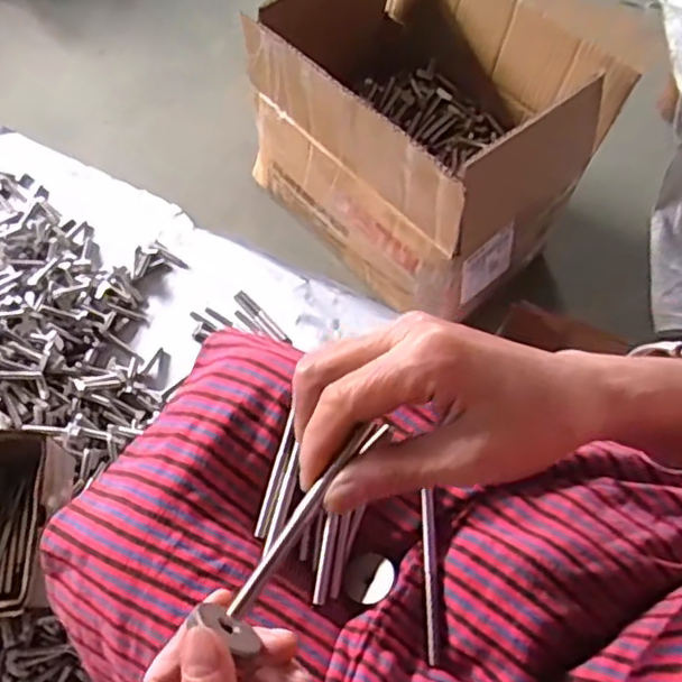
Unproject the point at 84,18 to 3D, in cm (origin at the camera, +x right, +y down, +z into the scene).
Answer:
(-43.5, -54.3, 113.3)

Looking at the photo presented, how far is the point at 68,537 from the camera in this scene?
1.207 feet

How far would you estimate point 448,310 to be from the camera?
0.810 m

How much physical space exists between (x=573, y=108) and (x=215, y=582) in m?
0.575

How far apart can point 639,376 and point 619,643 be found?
0.487 feet

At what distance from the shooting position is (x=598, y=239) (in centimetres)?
91.8

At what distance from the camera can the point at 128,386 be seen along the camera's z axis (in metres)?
0.792

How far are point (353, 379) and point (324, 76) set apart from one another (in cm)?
51.6

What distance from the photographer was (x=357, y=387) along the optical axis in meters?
0.257

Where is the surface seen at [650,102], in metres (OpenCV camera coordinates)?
(0.417, -0.325, 0.990)

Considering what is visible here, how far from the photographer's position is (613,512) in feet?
1.284

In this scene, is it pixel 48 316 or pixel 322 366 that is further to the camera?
pixel 48 316

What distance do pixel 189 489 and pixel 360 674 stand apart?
0.424ft

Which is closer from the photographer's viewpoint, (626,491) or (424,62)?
(626,491)

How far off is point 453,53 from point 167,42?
0.453 metres

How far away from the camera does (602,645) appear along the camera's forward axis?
0.365 metres

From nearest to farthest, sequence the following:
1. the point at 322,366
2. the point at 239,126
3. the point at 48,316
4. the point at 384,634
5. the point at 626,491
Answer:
the point at 322,366 → the point at 384,634 → the point at 626,491 → the point at 48,316 → the point at 239,126

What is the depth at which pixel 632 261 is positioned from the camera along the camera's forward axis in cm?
91.5

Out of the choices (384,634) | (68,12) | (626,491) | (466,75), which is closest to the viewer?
(384,634)

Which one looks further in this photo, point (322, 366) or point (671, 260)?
point (671, 260)

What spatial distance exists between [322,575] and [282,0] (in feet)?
2.104

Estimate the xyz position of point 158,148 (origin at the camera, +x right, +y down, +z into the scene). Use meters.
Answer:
(-0.284, -0.297, 1.043)

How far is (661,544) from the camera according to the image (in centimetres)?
38.4
